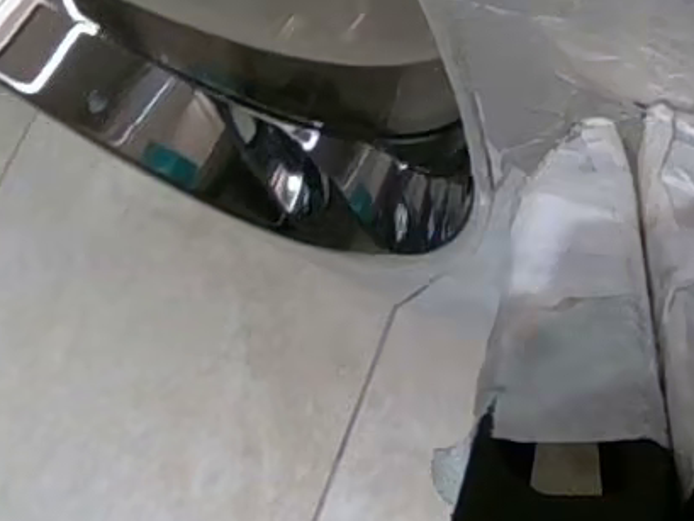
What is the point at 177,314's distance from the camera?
0.819 meters

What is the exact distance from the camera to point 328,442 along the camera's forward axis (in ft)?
2.463

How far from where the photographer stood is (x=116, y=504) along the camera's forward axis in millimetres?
786

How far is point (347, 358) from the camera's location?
76.5 centimetres

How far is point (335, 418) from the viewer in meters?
0.754

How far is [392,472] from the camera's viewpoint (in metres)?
0.728

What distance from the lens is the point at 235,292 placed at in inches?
31.90

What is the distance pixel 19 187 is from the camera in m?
0.900
